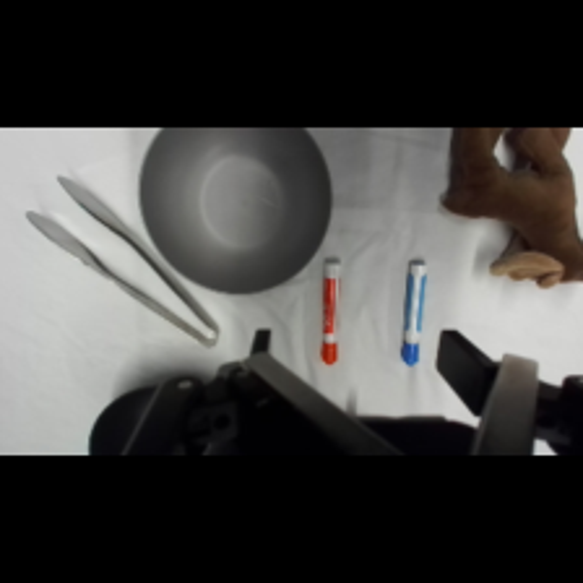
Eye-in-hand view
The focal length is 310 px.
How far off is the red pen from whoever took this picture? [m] 0.367 meters
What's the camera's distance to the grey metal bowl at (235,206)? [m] 0.347 meters
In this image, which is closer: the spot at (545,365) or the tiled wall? tiled wall not visible
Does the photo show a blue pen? yep
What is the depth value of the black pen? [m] no black pen in view
